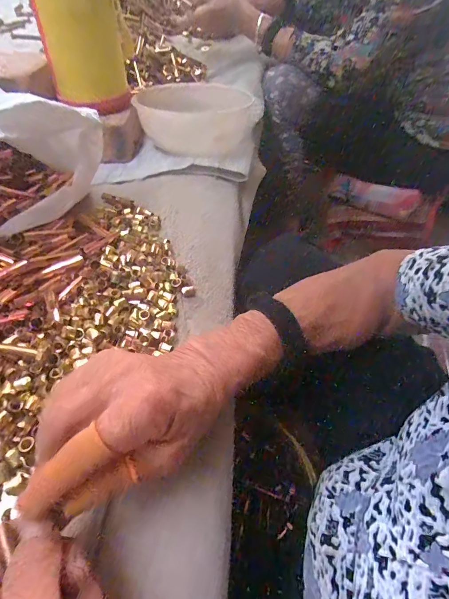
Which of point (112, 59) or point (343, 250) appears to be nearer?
point (112, 59)

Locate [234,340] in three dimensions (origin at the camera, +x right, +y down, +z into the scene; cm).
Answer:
(0.7, 3.1, 25.4)

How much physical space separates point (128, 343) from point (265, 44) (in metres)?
0.65

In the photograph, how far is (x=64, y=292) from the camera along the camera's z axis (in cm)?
31.4

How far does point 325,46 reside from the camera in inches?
24.37

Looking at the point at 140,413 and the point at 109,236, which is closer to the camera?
the point at 140,413

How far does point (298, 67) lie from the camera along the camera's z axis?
651 millimetres

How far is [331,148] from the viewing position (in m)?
0.76

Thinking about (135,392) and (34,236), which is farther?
(34,236)

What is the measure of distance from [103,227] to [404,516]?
0.37m

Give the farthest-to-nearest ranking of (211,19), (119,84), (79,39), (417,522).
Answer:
(211,19), (119,84), (79,39), (417,522)

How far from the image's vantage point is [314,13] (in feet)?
3.02

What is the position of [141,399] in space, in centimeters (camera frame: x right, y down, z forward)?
(-4.2, 5.1, 17.3)

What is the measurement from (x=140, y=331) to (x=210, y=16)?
735 mm

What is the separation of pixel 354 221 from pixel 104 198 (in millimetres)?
705

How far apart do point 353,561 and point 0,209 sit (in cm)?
45.4

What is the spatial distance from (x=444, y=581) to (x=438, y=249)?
22.1cm

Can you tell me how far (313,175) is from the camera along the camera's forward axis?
813mm

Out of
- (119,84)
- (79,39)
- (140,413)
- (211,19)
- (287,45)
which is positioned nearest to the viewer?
(140,413)

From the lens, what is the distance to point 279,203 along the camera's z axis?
2.857ft

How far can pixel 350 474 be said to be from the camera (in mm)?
302

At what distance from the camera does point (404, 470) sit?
0.25 m

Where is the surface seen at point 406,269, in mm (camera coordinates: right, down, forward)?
(150, -25, 280)
